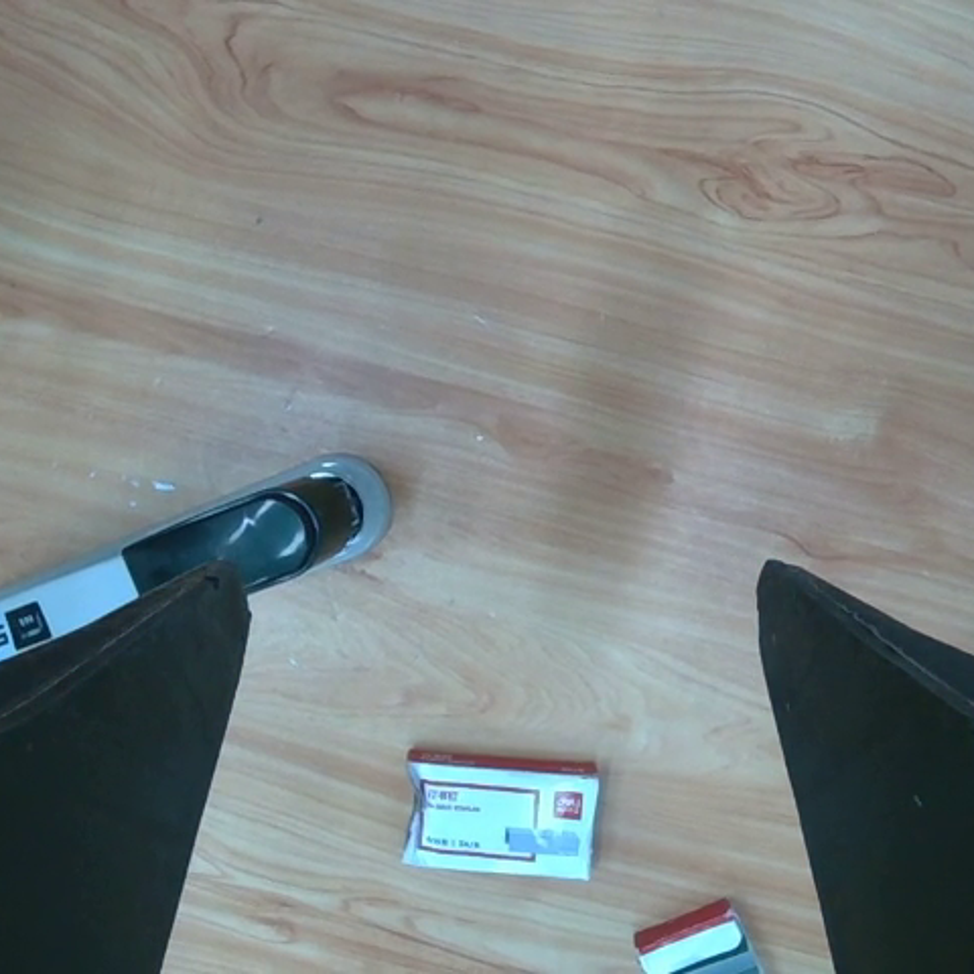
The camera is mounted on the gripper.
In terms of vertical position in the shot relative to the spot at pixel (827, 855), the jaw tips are further up.
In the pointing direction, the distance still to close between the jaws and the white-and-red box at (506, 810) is 2.5 centimetres.
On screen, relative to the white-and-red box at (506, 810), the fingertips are higher.
